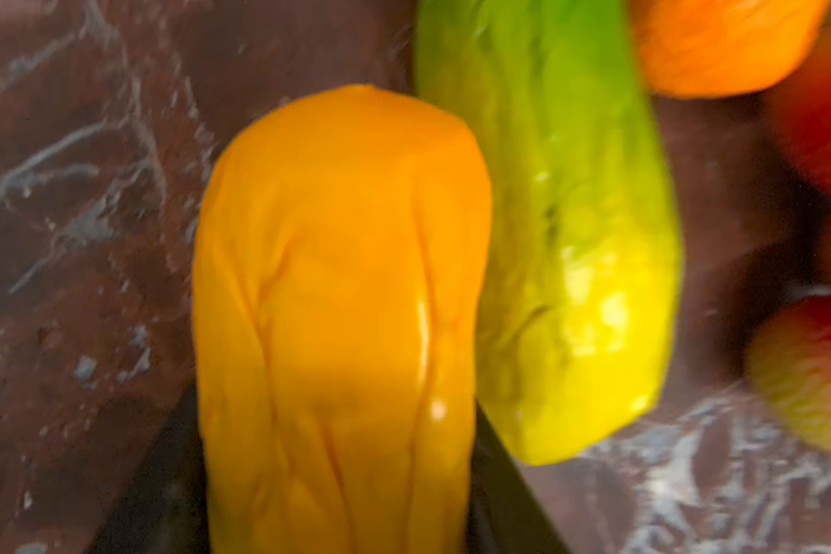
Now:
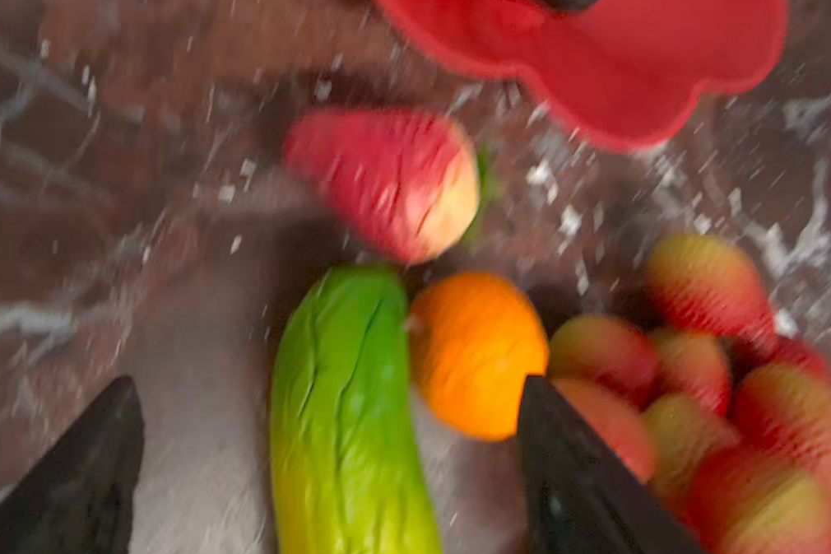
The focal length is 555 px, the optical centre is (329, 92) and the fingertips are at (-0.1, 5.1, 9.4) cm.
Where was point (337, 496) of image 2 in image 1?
[536, 109]
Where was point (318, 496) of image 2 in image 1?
[507, 113]
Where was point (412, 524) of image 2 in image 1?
[644, 163]
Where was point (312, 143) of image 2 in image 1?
out of view
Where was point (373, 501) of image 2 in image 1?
[591, 120]
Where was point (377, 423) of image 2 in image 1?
[591, 23]
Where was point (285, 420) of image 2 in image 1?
[446, 32]
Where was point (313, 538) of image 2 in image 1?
[499, 167]
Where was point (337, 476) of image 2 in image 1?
[536, 83]
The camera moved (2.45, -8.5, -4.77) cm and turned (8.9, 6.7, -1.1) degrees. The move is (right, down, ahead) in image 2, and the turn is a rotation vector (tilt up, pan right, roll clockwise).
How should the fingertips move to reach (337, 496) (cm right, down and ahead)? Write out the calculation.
Match in image 1: (536, 109)
Lens distortion: small, but non-square pixels can throw off triangulation
Estimated depth ≈ 15.5 cm
Right of the camera ≈ 0.2 cm
Down from the camera ≈ 10.5 cm
From the fingertips = (right, down, depth) − fingertips = (0.2, 10.5, 15.5) − (-0.1, 5.1, 9.4) = (0.3, 5.4, 6.1) cm
Would the fingertips close on that exact spot? no
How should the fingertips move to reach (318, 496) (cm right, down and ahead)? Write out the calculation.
Match in image 1: (507, 113)
Lens distortion: small, but non-square pixels can throw off triangulation
Estimated depth ≈ 15.5 cm
Right of the camera ≈ -0.3 cm
Down from the camera ≈ 10.6 cm
From the fingertips = (right, down, depth) − fingertips = (-0.3, 10.6, 15.5) − (-0.1, 5.1, 9.4) = (-0.2, 5.5, 6.1) cm
Would the fingertips close on that exact spot? no
